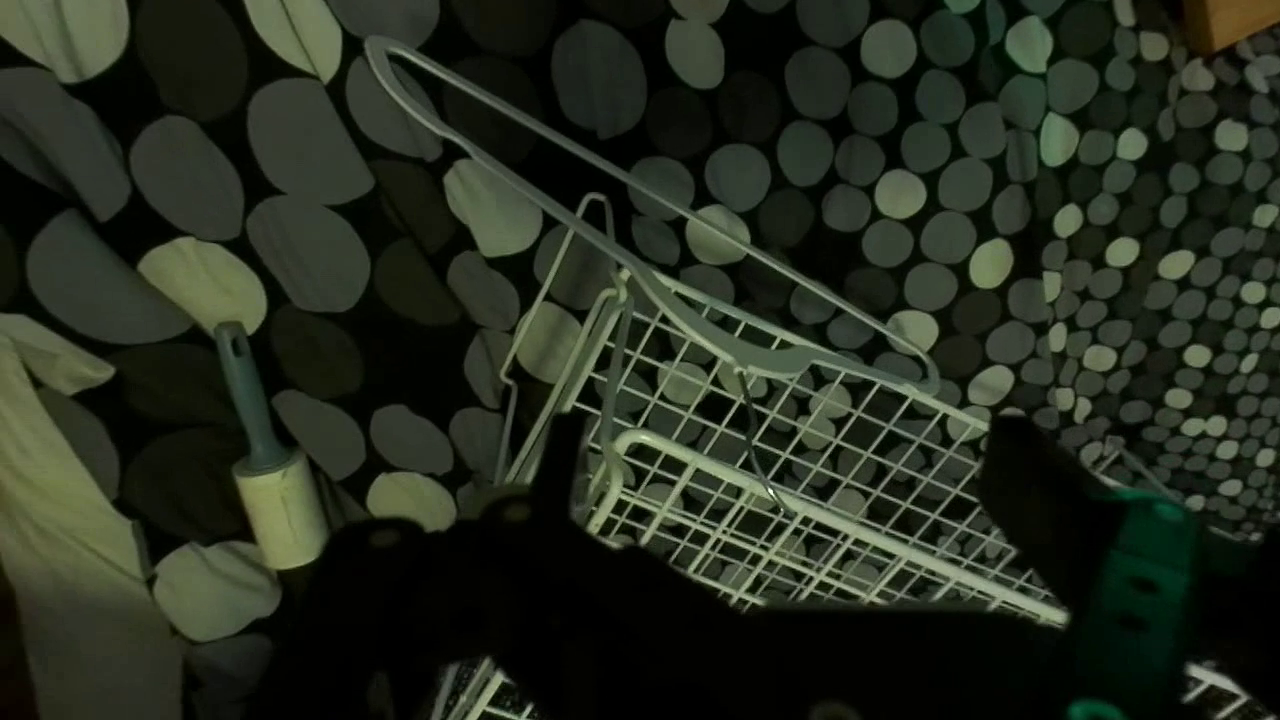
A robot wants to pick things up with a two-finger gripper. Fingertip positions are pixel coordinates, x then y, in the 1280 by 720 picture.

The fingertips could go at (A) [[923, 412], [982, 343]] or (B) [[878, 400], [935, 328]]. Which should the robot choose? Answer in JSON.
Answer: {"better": "B", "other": "off_balance"}

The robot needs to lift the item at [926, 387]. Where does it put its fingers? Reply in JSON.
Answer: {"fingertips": [[859, 393], [899, 347]]}

